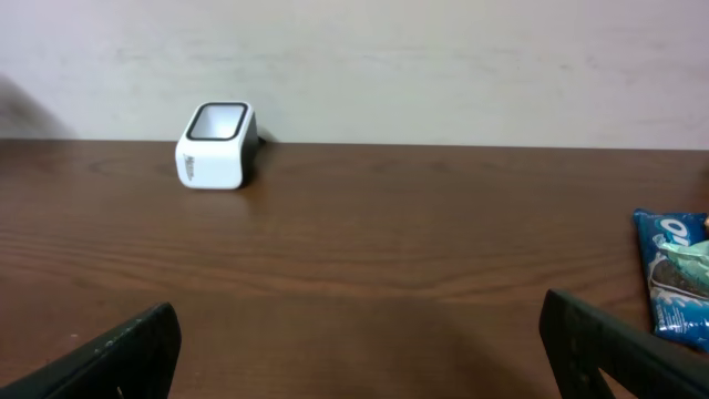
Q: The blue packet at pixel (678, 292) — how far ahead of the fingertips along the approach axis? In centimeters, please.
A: 16.5
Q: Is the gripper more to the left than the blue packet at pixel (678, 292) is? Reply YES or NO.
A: YES
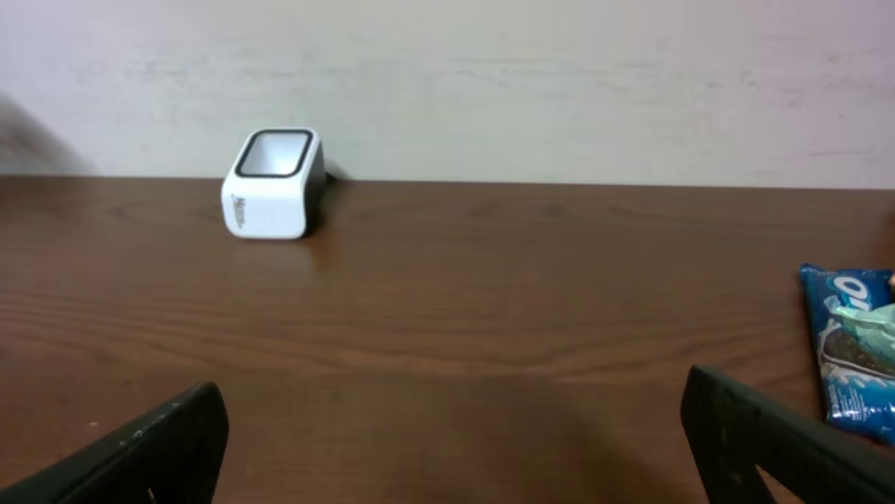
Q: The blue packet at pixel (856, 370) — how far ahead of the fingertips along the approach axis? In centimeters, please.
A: 16.4
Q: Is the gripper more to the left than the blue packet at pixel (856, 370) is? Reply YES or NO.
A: YES
